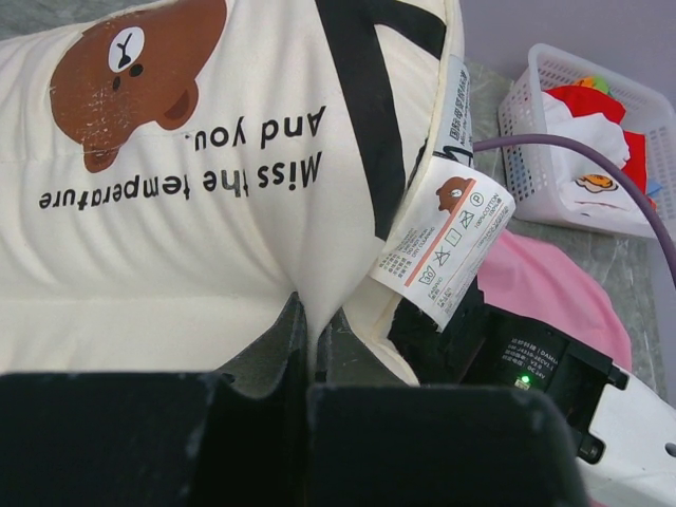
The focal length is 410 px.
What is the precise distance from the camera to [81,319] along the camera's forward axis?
0.180 meters

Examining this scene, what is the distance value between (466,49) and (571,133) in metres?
0.217

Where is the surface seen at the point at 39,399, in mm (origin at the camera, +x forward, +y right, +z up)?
(33, -24, -12)

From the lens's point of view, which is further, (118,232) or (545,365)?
(545,365)

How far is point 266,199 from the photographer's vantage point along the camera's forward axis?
0.488ft

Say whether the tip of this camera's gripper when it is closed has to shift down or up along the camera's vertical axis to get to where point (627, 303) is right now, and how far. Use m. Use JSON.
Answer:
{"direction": "down", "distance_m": 0.063}

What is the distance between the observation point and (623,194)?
1.866 feet

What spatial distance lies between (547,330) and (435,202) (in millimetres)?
155

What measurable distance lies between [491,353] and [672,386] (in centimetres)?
67.9

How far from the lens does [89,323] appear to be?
178mm

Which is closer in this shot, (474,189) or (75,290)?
(474,189)

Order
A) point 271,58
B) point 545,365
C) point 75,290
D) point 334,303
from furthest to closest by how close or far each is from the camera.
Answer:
1. point 545,365
2. point 75,290
3. point 271,58
4. point 334,303

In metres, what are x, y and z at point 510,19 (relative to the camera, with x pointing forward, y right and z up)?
(0.594, 0.253, 0.344)

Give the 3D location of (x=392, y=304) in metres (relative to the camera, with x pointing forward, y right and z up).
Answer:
(0.146, 0.020, -0.017)

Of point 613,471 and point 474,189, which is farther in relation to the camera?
point 613,471

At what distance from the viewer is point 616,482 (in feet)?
0.669

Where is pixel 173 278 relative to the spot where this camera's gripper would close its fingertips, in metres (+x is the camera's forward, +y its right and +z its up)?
(0.020, -0.061, 0.009)

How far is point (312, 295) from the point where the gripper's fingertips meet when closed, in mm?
20

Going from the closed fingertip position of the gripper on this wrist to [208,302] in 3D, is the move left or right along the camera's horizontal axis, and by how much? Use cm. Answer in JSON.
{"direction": "left", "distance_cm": 4.6}

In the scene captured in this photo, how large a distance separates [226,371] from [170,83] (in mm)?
140

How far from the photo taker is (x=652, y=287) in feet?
2.421

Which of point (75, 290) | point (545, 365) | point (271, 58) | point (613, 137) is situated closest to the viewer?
point (271, 58)

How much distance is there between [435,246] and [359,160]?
0.037 m

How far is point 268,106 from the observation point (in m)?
0.152

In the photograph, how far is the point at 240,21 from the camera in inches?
6.42

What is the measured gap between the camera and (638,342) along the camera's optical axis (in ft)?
2.250

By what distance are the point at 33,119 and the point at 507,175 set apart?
0.591 metres
